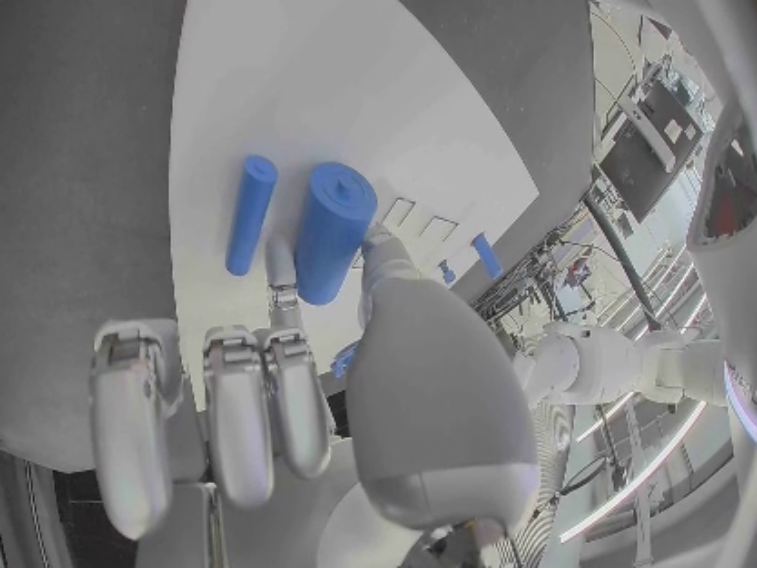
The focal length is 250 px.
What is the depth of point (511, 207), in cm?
25.0
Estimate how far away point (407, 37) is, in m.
0.078
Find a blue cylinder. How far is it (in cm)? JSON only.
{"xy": [260, 176], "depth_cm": 9.3}
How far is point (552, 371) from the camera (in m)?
0.273
